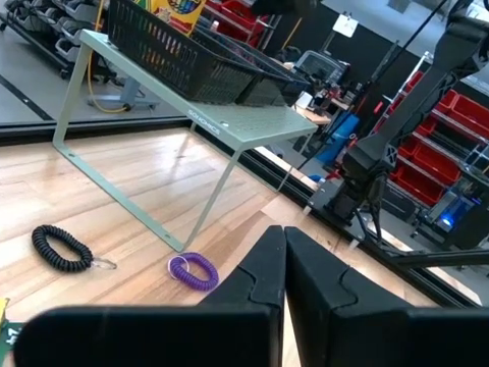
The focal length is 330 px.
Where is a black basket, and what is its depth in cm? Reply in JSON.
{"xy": [192, 62], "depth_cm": 31.1}
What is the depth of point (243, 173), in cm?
64.8
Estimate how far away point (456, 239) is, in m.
3.357
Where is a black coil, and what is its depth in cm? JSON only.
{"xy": [64, 265], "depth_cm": 28.2}
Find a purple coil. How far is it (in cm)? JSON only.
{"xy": [201, 284], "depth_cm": 34.3}
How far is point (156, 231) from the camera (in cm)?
38.4
